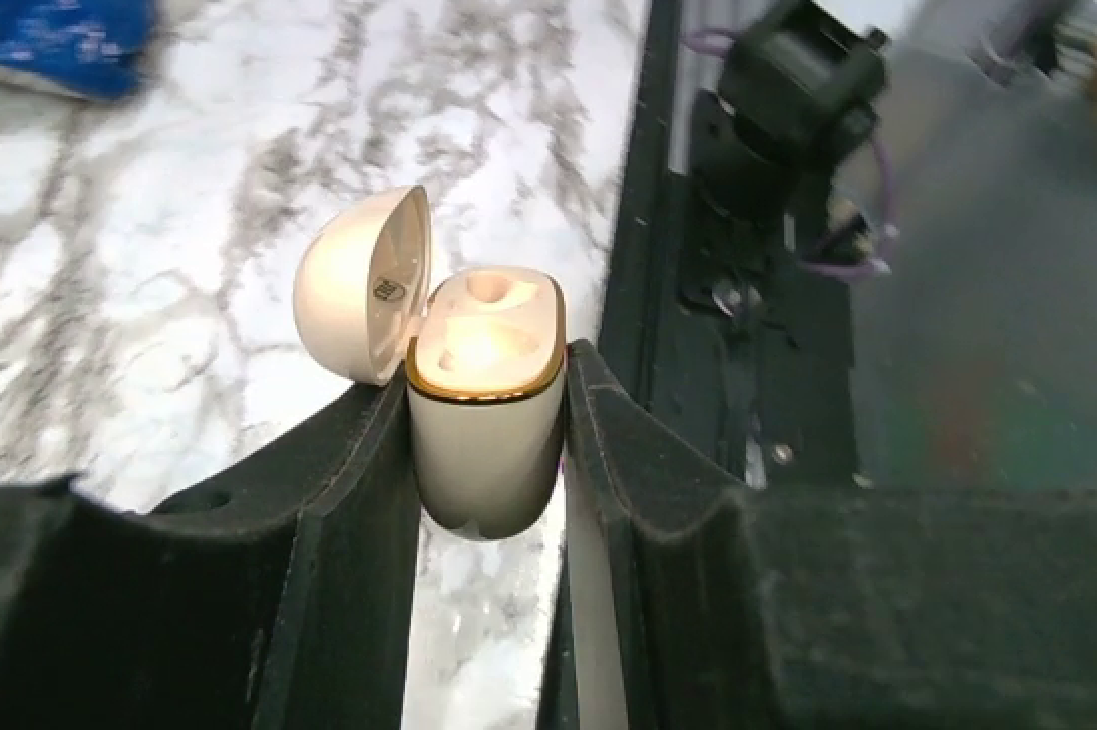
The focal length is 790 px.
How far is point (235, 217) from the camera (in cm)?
43.6
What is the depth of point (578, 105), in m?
0.560
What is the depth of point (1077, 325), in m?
0.536
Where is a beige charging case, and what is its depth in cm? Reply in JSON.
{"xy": [480, 343], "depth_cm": 11.5}
